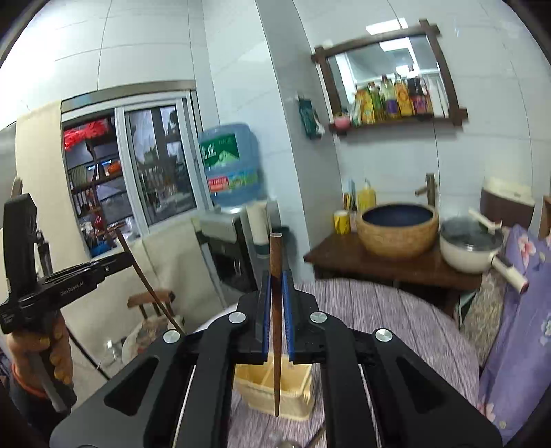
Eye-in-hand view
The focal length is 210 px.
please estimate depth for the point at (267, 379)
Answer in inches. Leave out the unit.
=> 11.2
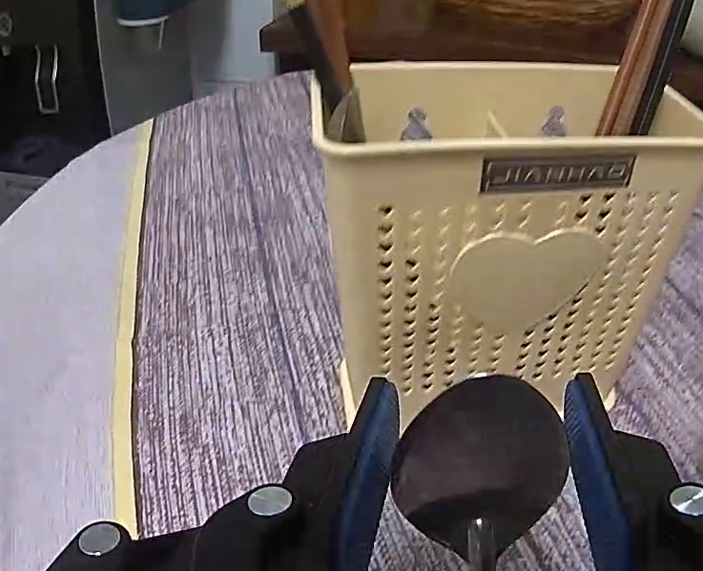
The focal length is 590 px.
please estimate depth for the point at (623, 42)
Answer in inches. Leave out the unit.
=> 29.5
